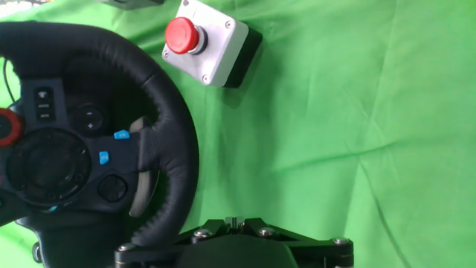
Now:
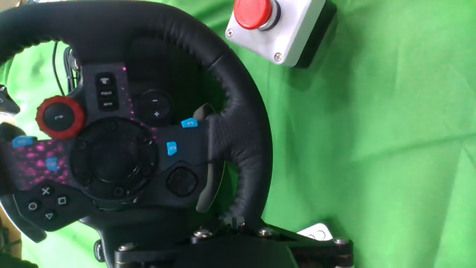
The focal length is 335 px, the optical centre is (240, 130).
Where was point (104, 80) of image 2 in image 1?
[42, 94]
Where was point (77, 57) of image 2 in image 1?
[17, 72]
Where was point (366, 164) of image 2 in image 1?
[283, 174]
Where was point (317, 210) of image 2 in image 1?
[243, 215]
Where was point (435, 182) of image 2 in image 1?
[337, 192]
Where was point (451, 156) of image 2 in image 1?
[350, 170]
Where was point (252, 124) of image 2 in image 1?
[179, 137]
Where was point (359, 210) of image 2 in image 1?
[278, 215]
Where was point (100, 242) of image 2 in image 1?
[38, 244]
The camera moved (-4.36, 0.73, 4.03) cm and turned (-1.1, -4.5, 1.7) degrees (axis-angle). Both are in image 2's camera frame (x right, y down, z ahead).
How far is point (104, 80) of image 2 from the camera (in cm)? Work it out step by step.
Match in image 1: (42, 94)
Lens distortion: small
Corrected for the turn = (42, 94) rotated by (1.1, 4.5, -1.7) degrees = (75, 94)
Shift in x = 75 - 104 = -29 px
Pixels from centre = 75 - 240 = -165 px
Depth = (focal length * move right - pixels from centre * move ahead) / shift = (335 * (-4.36) - (-165) * 4.03) / (-29) = (-1460.6 - (-664.95)) / (-29) = -795.65 / (-29) = 27.4 cm
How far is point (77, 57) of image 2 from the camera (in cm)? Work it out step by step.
Match in image 1: (17, 72)
Lens distortion: small
Corrected for the turn = (17, 72) rotated by (1.1, 4.5, -1.7) degrees = (51, 74)
Shift in x = 51 - 77 = -26 px
Pixels from centre = 51 - 240 = -189 px
Depth = (focal length * move right - pixels from centre * move ahead) / shift = (335 * (-4.36) - (-189) * 4.03) / (-26) = (-1460.6 - (-761.67)) / (-26) = -698.93 / (-26) = 26.9 cm
